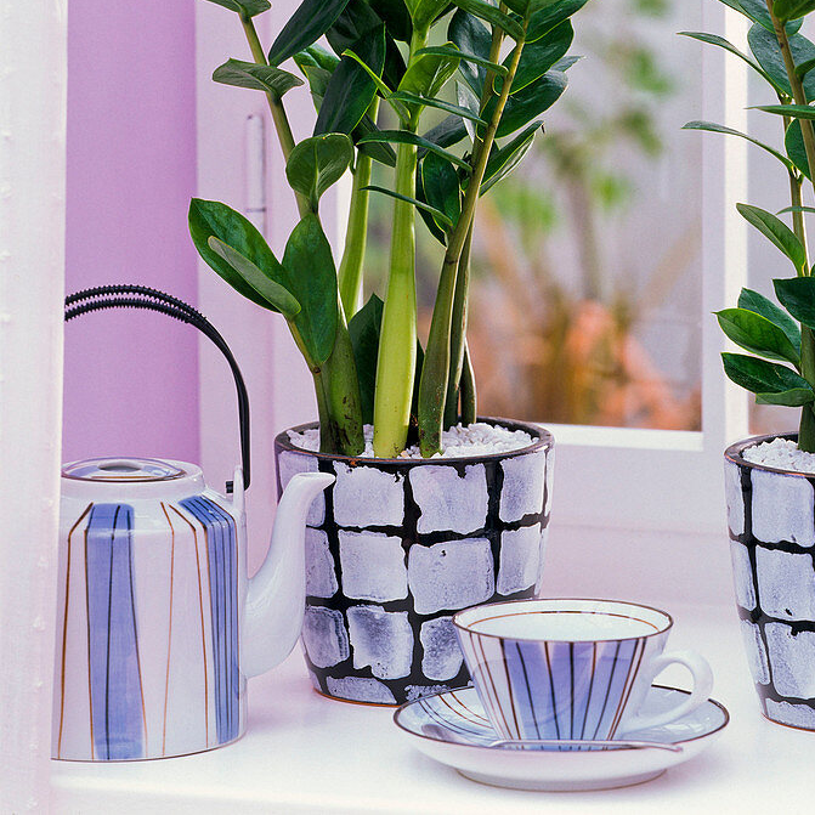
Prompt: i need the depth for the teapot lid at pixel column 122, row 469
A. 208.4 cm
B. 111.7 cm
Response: B. 111.7 cm

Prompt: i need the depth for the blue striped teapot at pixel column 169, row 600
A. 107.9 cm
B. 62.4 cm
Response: A. 107.9 cm

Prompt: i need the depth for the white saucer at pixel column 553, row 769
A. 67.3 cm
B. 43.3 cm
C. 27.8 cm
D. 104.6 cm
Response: D. 104.6 cm

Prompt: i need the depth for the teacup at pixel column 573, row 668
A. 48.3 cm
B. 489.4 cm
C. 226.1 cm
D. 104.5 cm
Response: D. 104.5 cm

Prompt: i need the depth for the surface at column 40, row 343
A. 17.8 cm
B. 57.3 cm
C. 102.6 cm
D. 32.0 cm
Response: C. 102.6 cm

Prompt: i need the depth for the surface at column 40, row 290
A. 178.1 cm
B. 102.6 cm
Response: B. 102.6 cm

